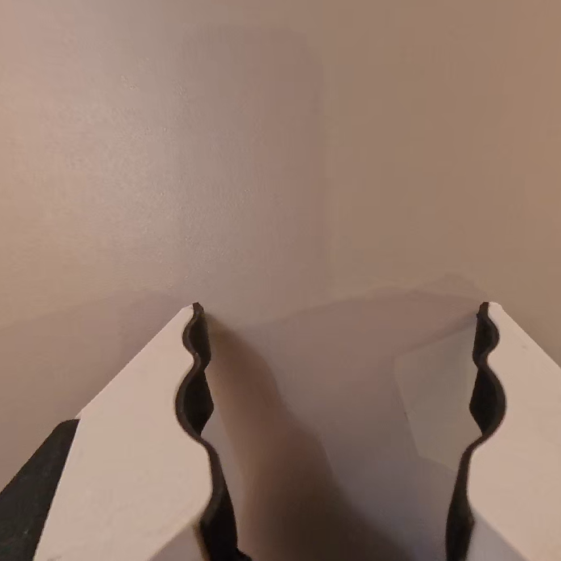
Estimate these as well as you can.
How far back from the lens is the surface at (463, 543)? 0.067 meters
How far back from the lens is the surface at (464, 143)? 0.155 meters
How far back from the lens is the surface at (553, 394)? 0.084 meters
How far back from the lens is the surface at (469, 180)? 0.151 meters
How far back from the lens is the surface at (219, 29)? 0.174 meters
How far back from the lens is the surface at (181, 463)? 0.077 meters
